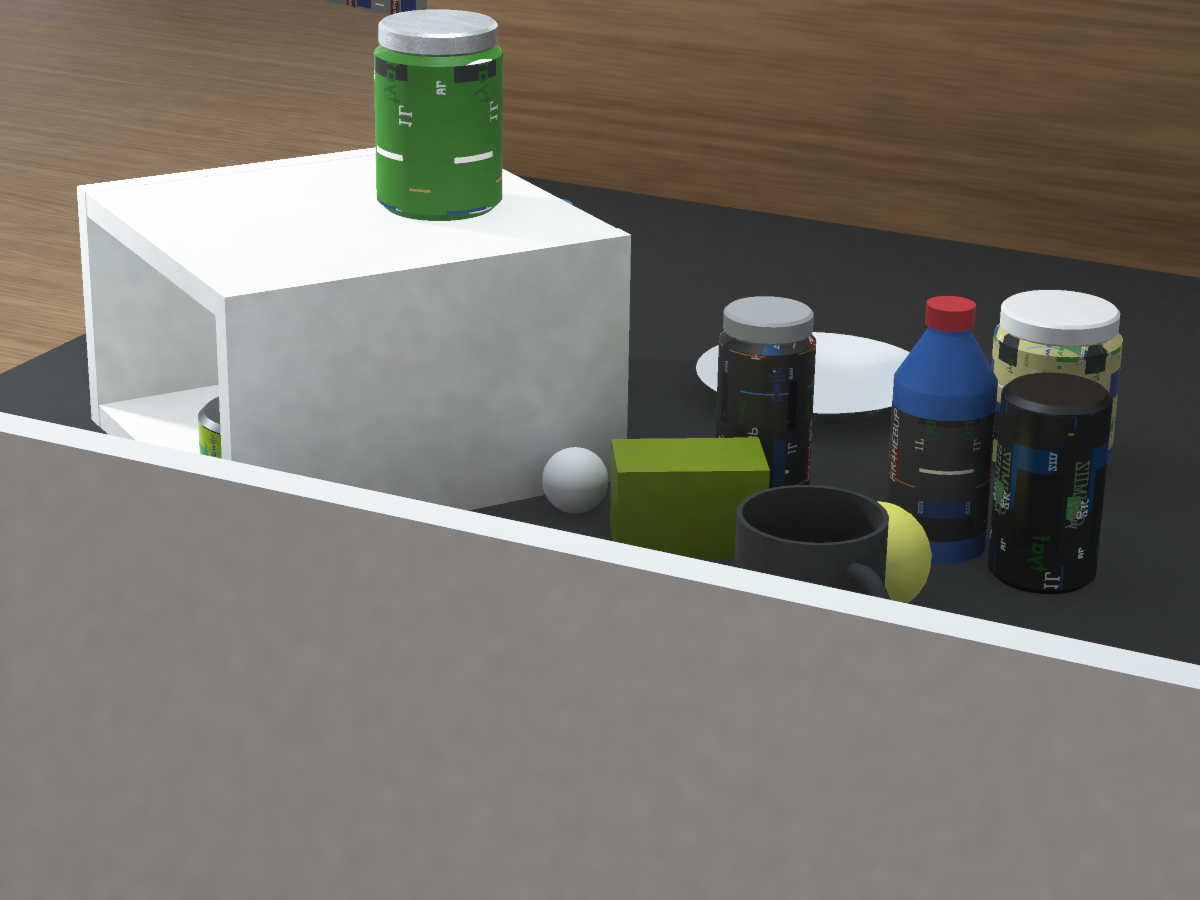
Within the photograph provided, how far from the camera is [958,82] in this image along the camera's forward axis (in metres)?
2.17

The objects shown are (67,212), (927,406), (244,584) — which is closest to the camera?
(244,584)

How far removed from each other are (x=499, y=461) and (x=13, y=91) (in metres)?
3.96

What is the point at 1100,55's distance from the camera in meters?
2.11

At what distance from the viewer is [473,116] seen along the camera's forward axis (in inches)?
64.86

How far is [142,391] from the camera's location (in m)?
1.79

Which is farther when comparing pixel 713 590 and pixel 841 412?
pixel 841 412

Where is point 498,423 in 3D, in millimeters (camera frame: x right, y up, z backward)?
(-65, 17, -1646)

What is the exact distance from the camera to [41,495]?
1.19 m

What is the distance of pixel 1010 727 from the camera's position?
1.01 meters

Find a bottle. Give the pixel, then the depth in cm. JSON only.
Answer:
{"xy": [944, 433], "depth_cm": 155.7}

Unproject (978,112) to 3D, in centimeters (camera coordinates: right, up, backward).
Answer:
(32.2, 28.7, -217.5)

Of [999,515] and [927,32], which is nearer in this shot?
[999,515]

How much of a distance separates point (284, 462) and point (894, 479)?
0.38 m

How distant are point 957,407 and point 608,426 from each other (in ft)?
0.83

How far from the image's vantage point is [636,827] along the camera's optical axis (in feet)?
3.62

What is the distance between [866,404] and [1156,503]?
0.24 metres

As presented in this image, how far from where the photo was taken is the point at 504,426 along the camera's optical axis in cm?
164.9

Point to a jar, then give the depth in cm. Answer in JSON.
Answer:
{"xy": [769, 382], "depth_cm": 161.5}
